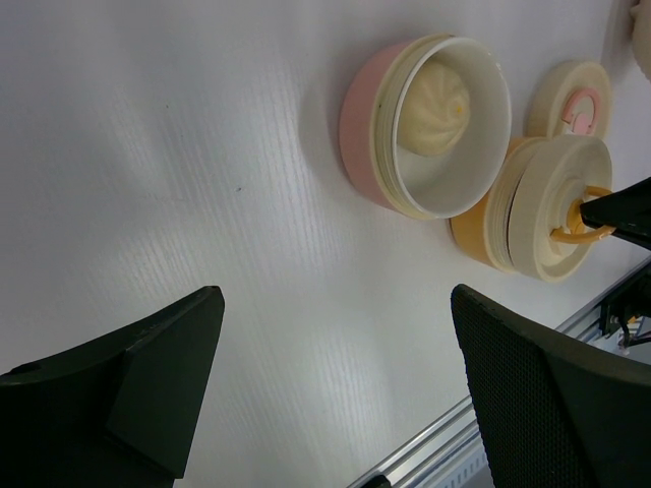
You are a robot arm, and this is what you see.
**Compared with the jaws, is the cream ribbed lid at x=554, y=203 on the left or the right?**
right

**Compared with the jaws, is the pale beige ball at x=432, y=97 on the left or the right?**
right

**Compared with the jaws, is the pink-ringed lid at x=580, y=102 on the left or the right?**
right

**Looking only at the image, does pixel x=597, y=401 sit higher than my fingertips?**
no

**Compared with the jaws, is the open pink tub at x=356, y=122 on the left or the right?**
right

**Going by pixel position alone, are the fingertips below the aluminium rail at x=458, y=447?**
no

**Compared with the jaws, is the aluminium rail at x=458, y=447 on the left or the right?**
right

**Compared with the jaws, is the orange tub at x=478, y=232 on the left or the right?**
right

